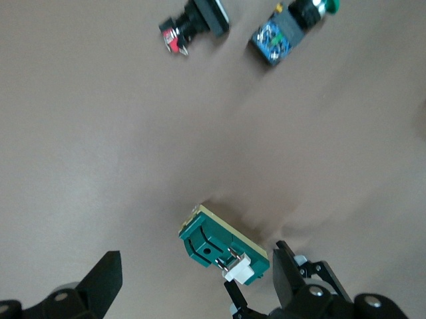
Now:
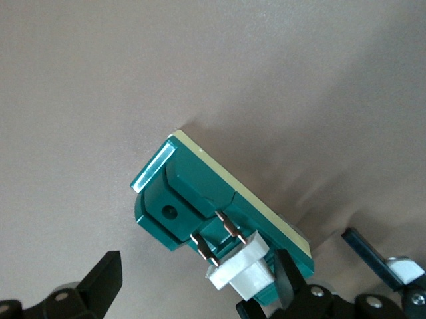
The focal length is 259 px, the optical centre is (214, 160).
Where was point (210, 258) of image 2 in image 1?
[224, 268]
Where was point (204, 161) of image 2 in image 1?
[216, 221]
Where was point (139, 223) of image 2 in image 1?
[191, 257]
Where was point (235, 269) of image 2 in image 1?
[237, 271]
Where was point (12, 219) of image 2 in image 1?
[88, 258]
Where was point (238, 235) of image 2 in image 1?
[237, 256]
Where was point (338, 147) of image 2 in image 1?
[277, 208]
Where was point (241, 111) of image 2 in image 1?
[232, 195]
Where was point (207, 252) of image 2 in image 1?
[222, 265]
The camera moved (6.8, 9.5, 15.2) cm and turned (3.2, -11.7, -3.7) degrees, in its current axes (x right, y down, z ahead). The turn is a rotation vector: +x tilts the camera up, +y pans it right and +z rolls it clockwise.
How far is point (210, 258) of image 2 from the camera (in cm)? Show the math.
In image 1: (224, 268)
Lens distortion: small
With the camera's turn undone = (224, 268) rotated by (-3.2, 11.7, 3.7) degrees = (271, 291)
Disparity in x = 271 - 210 = 61 px
Pixels from centre = 271 - 214 = 57 px
Depth = (focal length · move right - pixels from centre · move ahead) / disparity = (259 · 6.8 - 57 · 15.2) / 61 = (1761.2 - 866.4) / 61 = 894.8 / 61 = 14.7 cm
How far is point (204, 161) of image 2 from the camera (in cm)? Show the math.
In image 1: (216, 221)
Lens distortion: small
With the camera's turn undone = (216, 221) rotated by (-3.2, 11.7, 3.7) degrees = (266, 240)
Disparity in y = 240 - 161 = 79 px
Pixels from centre = 240 - 160 = 80 px
Depth = (focal length · move down - pixels from centre · move ahead) / disparity = (259 · 9.5 - 80 · 15.2) / 79 = (2460.5 - 1216) / 79 = 1244.5 / 79 = 15.8 cm
